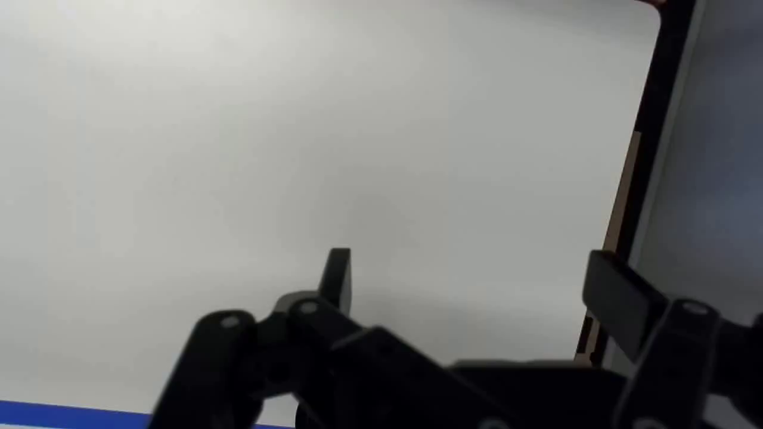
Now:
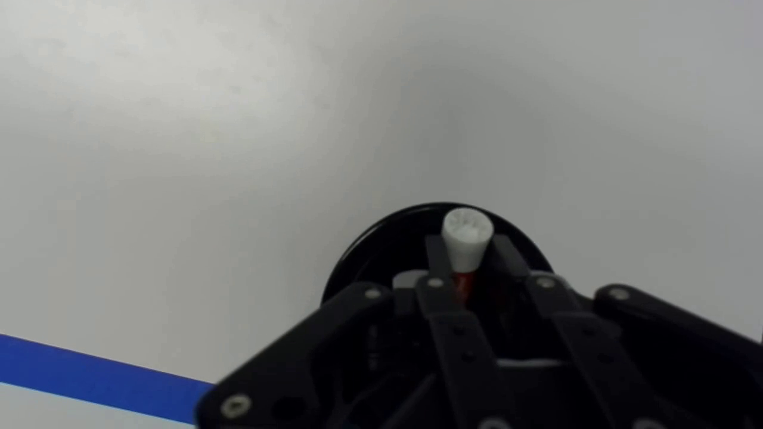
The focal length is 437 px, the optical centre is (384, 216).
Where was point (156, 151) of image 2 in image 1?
[193, 306]
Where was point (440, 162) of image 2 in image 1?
[366, 289]
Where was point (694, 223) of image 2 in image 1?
[530, 303]
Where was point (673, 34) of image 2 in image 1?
[520, 183]
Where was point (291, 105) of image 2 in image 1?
[270, 267]
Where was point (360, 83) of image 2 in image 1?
[311, 247]
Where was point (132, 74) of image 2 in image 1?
[170, 262]
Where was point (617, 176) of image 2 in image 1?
[481, 281]
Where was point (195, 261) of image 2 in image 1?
hidden
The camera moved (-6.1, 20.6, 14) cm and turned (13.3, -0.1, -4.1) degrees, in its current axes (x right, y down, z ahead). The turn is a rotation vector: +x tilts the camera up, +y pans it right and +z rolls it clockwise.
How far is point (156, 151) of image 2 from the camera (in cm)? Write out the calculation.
Match in image 1: (193, 306)
Lens distortion: small
Corrected for the turn = (193, 306) rotated by (-13.3, 0.1, 4.1) degrees = (169, 403)
Shift in y = 403 - 151 = 252 px
Pixels from centre = 403 - 216 = 187 px
Depth = (focal length · move down - pixels from centre · move ahead) / shift = (437 · 20.6 - 187 · 14) / 252 = (9002.2 - 2618) / 252 = 6384.2 / 252 = 25.3 cm
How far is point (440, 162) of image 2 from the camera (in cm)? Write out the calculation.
Match in image 1: (366, 289)
Lens distortion: small
Corrected for the turn = (366, 289) rotated by (-13.3, 0.1, 4.1) degrees = (356, 398)
Shift in y = 398 - 162 = 236 px
Pixels from centre = 398 - 216 = 182 px
Depth = (focal length · move down - pixels from centre · move ahead) / shift = (437 · 20.6 - 182 · 14) / 236 = (9002.2 - 2548) / 236 = 6454.2 / 236 = 27.3 cm
